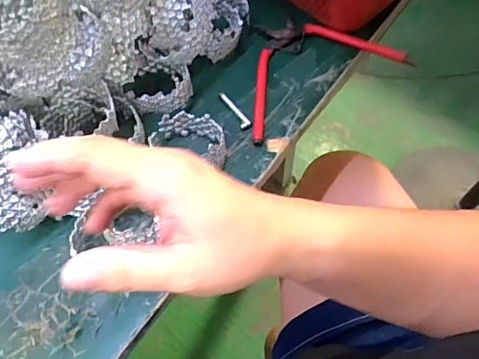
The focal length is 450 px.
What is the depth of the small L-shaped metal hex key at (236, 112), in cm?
38.8
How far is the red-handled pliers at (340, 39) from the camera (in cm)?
40.6
